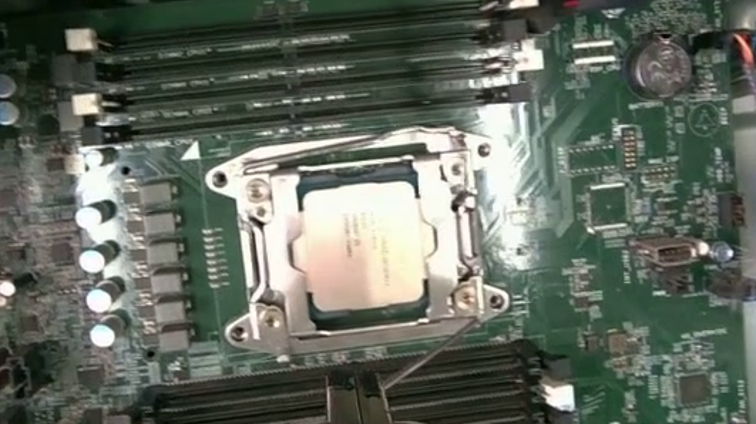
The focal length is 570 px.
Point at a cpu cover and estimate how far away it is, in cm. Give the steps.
Pixel: (275, 232)
Edge pixels: (242, 258), (479, 227)
Size in pixels = sqrt((479 - 242)**2 + (258 - 227)**2) = 239 px
Physical size ~ 8.4 cm
Distance from the camera = focal length * physical size / size in pixels = 570 * 8.4 / 239 = 20.0 cm
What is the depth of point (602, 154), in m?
0.205
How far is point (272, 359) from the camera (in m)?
0.201
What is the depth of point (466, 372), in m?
0.203
